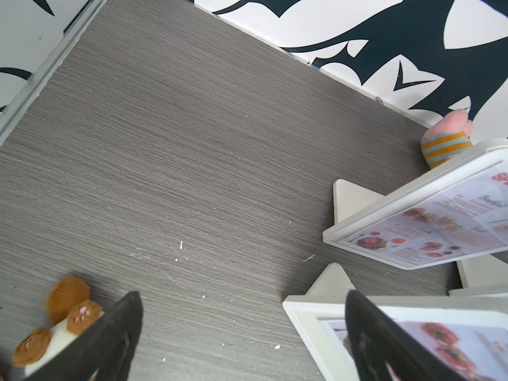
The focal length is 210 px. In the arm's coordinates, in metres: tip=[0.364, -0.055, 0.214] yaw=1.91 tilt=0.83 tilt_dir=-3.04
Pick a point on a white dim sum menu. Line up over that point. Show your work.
White dim sum menu: at (480, 216)
Spot straight below the gripper: (200, 275)
Offset right in the image ≈ 0.267 m
Offset up in the image ≈ 0.056 m
Image right, in the arm's axes = (cos(yaw), sin(yaw)) = (cos(1.91), sin(1.91)) = (-0.333, 0.943)
Image up, in the arm's axes = (-sin(yaw), cos(yaw)) = (-0.943, -0.333)
Move = offset right × image right + offset up × image up = 0.267 × (-0.333, 0.943) + 0.056 × (-0.943, -0.333) = (-0.142, 0.233) m
New position = tip + move = (0.364, -0.055) + (-0.142, 0.233) = (0.222, 0.178) m
Distance to move = √((-0.142)² + 0.233²) = 0.273 m
Already lined up (within 0.02 m)? 0.273 ≥ 0.02, so no
